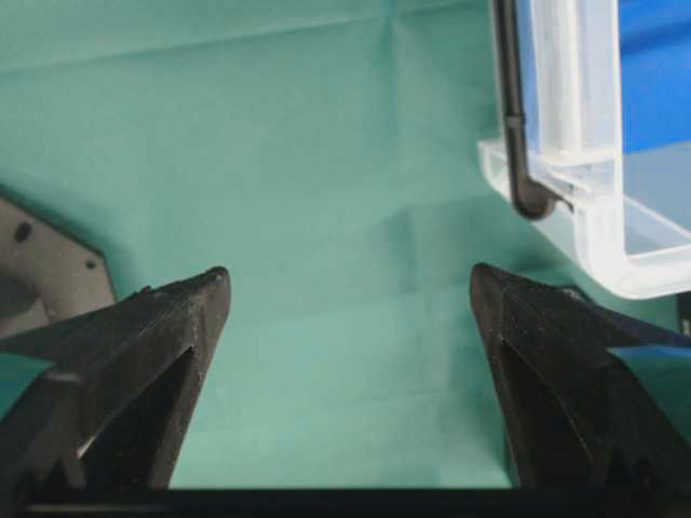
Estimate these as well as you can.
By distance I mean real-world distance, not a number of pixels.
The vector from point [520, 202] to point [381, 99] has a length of 11.8 cm.
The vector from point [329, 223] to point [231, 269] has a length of 6.7 cm.
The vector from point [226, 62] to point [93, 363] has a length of 31.2 cm.
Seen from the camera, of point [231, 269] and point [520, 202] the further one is point [231, 269].
